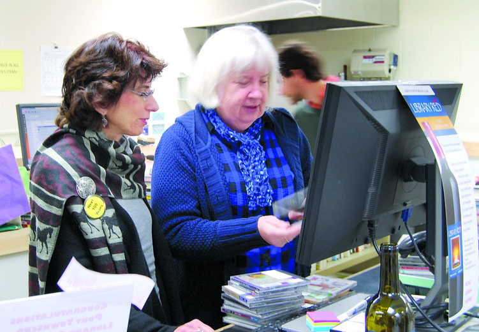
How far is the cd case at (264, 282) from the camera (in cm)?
121.8
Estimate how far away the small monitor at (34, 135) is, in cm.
239.5
